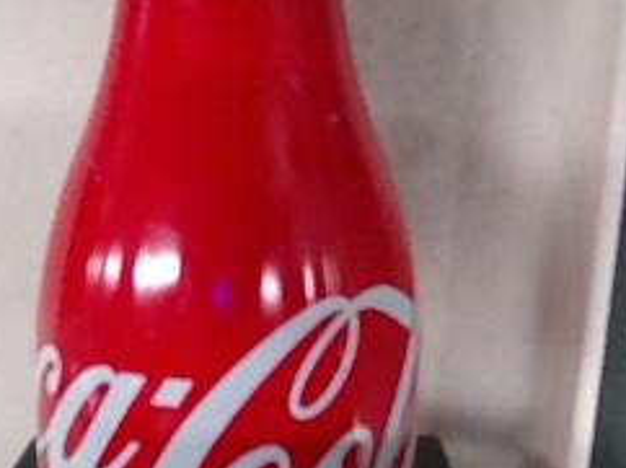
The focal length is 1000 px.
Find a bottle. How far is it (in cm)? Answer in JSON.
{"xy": [226, 303], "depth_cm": 11.0}
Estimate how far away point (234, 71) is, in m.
0.114
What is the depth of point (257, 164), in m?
0.112
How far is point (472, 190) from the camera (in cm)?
16.9
